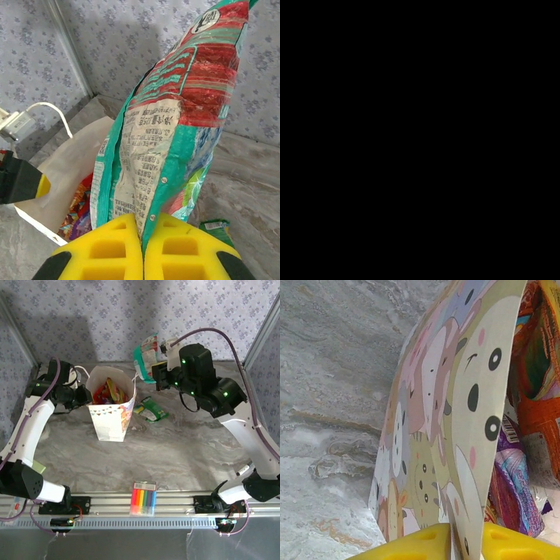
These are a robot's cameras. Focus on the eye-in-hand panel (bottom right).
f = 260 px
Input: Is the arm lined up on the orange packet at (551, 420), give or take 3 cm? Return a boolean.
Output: False
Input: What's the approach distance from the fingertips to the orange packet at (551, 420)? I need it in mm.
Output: 89 mm
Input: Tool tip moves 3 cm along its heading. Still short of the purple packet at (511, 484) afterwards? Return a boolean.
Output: True
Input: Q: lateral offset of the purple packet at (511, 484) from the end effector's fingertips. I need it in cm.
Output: Right: 3.0 cm
